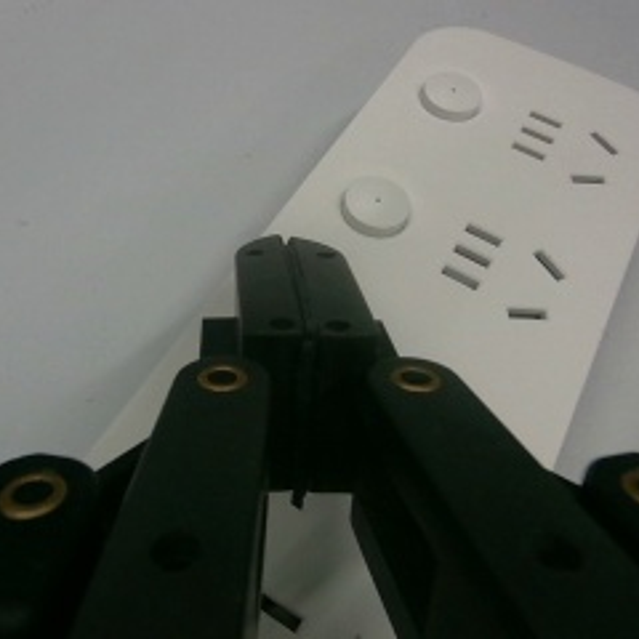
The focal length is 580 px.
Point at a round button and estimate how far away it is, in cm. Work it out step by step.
Pixel: (451, 91)
Endpoints: (422, 97), (480, 97)
Span in pixels = 480 − 422 = 58 px
Physical span ≈ 1.4 cm
Depth = focal length × physical span ÷ span in pixels = 580 × 1.4 ÷ 58 = 14.0 cm
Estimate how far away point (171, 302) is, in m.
0.15
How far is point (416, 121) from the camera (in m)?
0.14
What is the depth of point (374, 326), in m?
0.08
